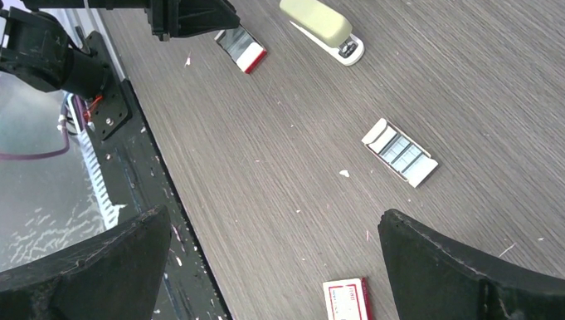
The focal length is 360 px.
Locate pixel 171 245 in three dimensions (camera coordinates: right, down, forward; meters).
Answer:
(-0.139, 0.107, 0.445)

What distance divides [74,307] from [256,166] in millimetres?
335

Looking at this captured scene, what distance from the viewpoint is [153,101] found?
51.7cm

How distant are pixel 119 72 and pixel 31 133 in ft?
0.789

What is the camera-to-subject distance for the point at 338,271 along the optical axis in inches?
13.55

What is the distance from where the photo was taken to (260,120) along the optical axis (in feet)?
1.391

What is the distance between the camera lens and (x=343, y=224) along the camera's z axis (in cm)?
35.2

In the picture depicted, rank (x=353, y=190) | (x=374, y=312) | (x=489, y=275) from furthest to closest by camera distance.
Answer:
1. (x=353, y=190)
2. (x=374, y=312)
3. (x=489, y=275)

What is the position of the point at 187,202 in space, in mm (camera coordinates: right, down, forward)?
(-120, 54, 450)

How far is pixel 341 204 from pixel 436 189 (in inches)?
3.53

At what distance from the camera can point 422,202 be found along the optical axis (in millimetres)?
323

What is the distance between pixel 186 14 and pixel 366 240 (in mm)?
293

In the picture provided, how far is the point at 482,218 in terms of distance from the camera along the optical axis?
299 millimetres

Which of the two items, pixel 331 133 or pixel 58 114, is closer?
pixel 331 133

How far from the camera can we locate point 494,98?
0.314 metres

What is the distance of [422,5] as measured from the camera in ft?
1.188

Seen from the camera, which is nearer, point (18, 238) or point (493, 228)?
point (493, 228)

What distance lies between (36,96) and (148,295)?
705mm

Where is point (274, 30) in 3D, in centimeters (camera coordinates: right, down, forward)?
(-1.0, -15.7, 44.2)

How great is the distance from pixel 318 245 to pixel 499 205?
0.543ft

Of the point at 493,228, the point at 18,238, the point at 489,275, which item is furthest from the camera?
the point at 18,238

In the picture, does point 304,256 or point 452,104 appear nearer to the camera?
point 452,104

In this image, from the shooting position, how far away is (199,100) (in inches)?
18.72
